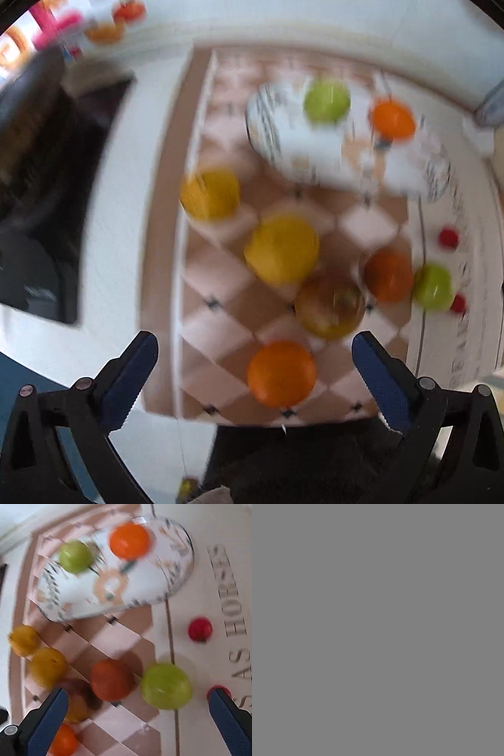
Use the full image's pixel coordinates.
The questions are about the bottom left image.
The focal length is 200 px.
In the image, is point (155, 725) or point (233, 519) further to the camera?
point (233, 519)

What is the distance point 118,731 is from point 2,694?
0.961 feet

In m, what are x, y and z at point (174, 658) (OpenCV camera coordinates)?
(0.063, 0.037, 0.246)

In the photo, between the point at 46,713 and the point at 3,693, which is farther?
the point at 3,693

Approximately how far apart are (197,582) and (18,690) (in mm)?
380

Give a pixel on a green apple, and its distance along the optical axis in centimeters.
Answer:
(76,556), 28.2 centimeters

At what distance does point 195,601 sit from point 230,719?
199 millimetres

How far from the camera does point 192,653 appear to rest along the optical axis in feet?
0.782

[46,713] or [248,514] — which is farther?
[248,514]

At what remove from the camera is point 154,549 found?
0.286 metres

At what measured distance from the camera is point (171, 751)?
21.6cm

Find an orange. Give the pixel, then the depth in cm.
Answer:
(129, 540), 25.5 cm

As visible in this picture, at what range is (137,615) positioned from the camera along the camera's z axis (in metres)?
0.279

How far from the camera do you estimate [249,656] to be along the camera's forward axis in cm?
20.8

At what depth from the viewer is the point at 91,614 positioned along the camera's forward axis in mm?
277

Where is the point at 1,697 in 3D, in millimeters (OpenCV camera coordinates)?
(-289, 149, 363)

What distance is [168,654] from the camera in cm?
25.0

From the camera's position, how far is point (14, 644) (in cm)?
29.8

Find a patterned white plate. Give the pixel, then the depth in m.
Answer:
(139, 592), 0.275 m

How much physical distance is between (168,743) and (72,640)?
0.215m
